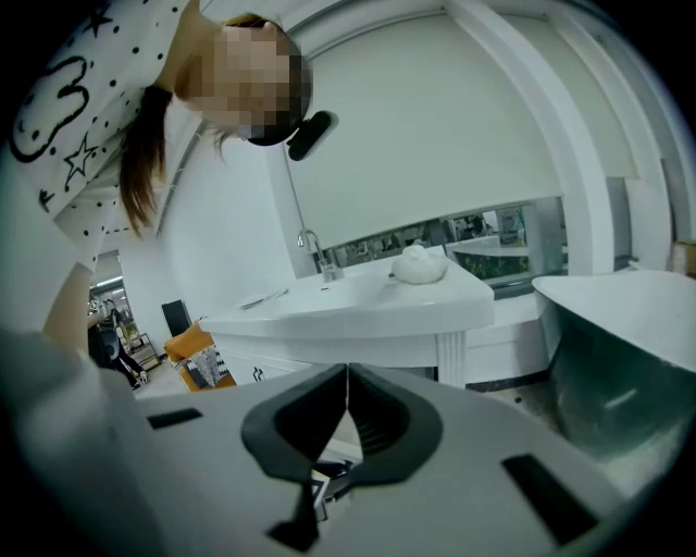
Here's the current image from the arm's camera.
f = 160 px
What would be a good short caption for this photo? A gripper's wide-angle view of a white washbasin counter with someone standing nearby.
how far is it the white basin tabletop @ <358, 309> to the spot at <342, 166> 89.9 centimeters
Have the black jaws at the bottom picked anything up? No, the jaws don't appear to be holding anything.
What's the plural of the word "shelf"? Shelves
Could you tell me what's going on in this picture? A fisheye view over a black-jawed gripper shows a bright room with a white sink counter, a tub to the right, and a person in a white top with black stars and dots leaning in at the upper left.
